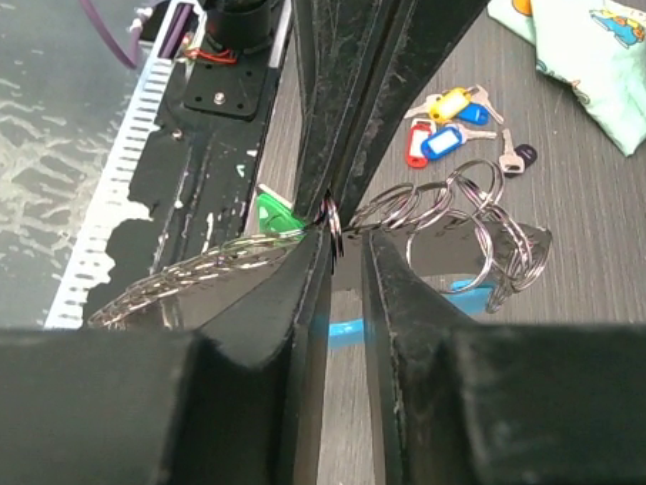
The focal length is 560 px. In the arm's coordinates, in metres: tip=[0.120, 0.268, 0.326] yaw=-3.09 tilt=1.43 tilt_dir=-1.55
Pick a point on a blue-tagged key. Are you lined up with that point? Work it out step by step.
Blue-tagged key: pixel (474, 113)
Spot straight below the gripper: (281, 417)
Gap right in the picture ≈ 0.175 m
Gap up in the picture ≈ 0.289 m
Picture right, in the arm's axes = (cos(yaw), sin(yaw)) = (cos(-3.09), sin(-3.09)) = (-0.999, -0.052)
Picture up, in the arm's axes = (-sin(yaw), cos(yaw)) = (0.052, -0.999)
Move = gap right × picture right + gap up × picture up = 0.175 × (-0.999, -0.052) + 0.289 × (0.052, -0.999) = (-0.160, -0.298) m
Target = tip + move = (0.120, 0.268) + (-0.160, -0.298) = (-0.040, -0.030) m
Length of the move = √((-0.160)² + (-0.298)²) = 0.338 m
Lined up (within 0.02 m)? 0.338 ≥ 0.02, so no
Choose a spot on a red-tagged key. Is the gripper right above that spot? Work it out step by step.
Red-tagged key: pixel (424, 127)
Spot straight below the gripper: (281, 417)
Gap right in the picture ≈ 0.122 m
Gap up in the picture ≈ 0.267 m
Picture right, in the arm's axes = (cos(yaw), sin(yaw)) = (cos(-3.09), sin(-3.09)) = (-0.999, -0.052)
Picture up, in the arm's axes = (-sin(yaw), cos(yaw)) = (0.052, -0.999)
Move = gap right × picture right + gap up × picture up = 0.122 × (-0.999, -0.052) + 0.267 × (0.052, -0.999) = (-0.108, -0.273) m
Target = tip + move = (0.120, 0.268) + (-0.108, -0.273) = (0.012, -0.005) m
Length of the move = √((-0.108)² + (-0.273)²) = 0.294 m
Lined up (within 0.02 m)? 0.294 ≥ 0.02, so no
